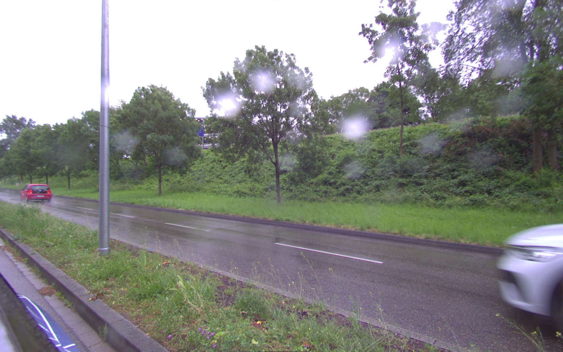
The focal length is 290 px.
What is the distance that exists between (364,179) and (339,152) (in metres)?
4.27

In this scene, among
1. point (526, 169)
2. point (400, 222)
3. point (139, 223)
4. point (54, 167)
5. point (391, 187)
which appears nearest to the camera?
point (400, 222)

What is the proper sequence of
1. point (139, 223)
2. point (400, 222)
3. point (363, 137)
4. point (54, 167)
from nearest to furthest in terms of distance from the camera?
point (400, 222), point (139, 223), point (363, 137), point (54, 167)

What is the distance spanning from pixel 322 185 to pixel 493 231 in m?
13.3

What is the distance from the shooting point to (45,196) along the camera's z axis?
22949 millimetres

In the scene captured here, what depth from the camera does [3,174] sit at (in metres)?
73.1

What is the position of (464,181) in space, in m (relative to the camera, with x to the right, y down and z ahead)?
(9.83, 0.33, 15.36)

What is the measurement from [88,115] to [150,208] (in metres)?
23.4

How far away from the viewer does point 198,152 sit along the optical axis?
28.2 metres

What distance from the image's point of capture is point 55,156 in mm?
44860

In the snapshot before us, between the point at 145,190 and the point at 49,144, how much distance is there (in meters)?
23.8

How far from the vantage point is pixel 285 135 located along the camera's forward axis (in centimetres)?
1507

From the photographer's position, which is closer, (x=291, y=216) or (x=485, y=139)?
(x=291, y=216)

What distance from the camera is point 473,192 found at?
14.3 metres

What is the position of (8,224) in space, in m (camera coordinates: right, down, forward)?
(-7.61, 1.36, 8.30)

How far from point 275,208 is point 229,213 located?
2.38m

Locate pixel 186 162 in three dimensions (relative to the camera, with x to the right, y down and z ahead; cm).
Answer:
(-772, -100, 2476)

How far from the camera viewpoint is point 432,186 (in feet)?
52.3

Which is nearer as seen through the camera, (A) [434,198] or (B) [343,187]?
(A) [434,198]

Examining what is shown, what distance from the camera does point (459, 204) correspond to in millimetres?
13516

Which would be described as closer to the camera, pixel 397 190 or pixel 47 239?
pixel 47 239

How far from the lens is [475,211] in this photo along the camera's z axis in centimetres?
1209

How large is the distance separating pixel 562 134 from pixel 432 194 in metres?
5.88
